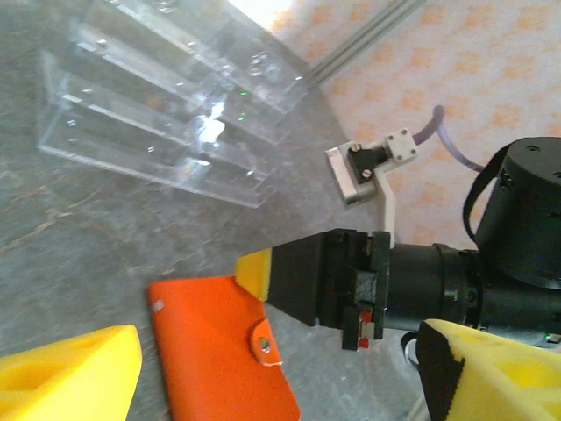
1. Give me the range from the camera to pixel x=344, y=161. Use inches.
9.0in
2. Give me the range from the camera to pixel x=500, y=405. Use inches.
2.3in
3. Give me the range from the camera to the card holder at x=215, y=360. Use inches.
7.9in
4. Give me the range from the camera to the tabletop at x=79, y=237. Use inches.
7.7in
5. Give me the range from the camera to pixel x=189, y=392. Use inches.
7.3in
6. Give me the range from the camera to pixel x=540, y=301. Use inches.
7.5in
